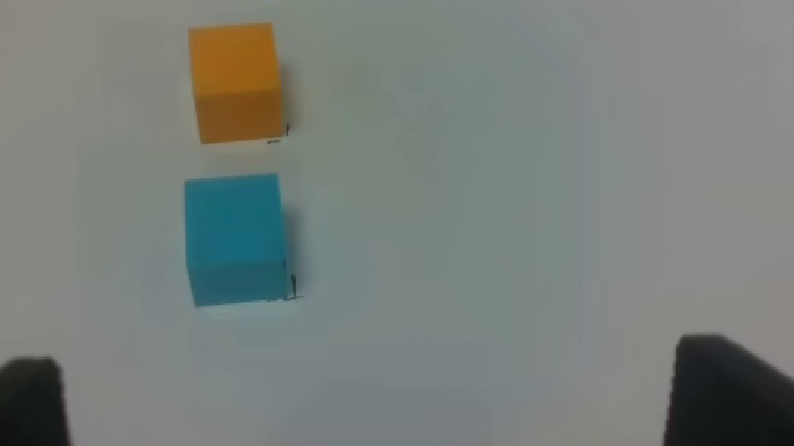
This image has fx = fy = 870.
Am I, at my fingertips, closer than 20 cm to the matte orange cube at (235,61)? No
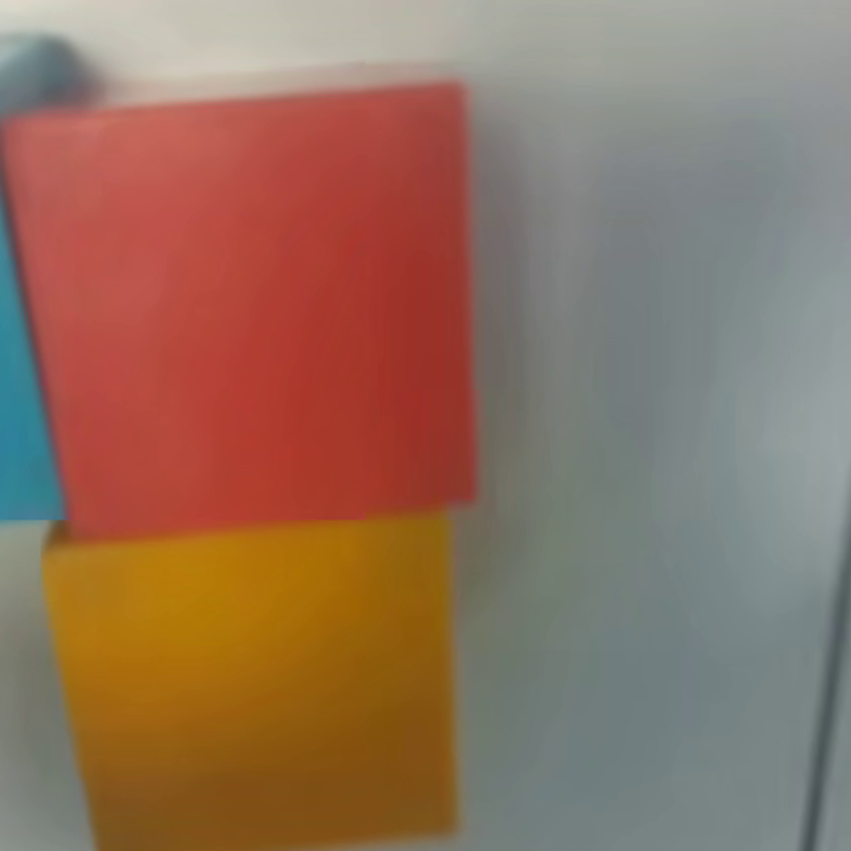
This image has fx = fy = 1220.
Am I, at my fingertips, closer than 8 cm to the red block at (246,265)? Yes
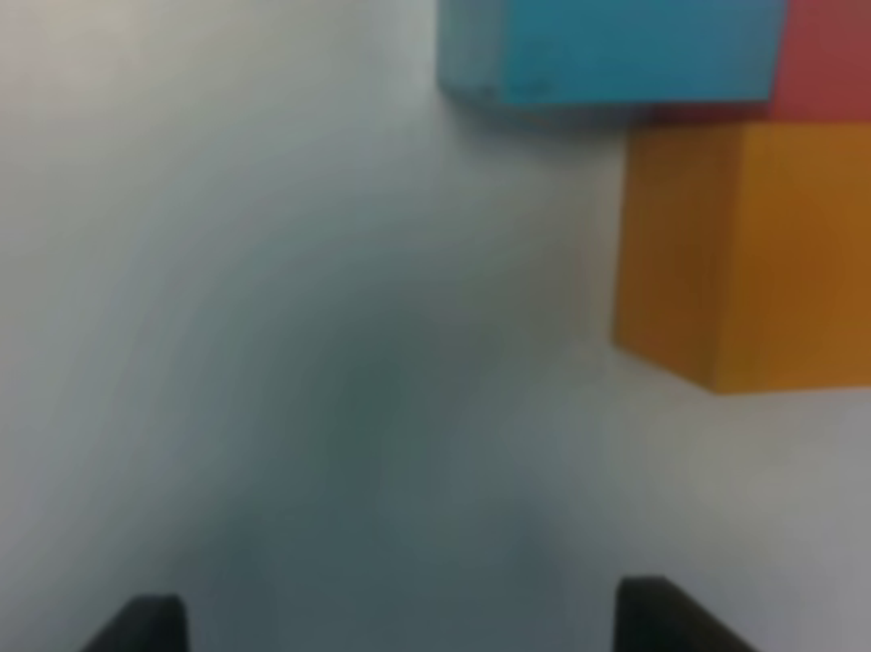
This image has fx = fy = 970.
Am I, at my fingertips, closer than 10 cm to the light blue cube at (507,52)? Yes
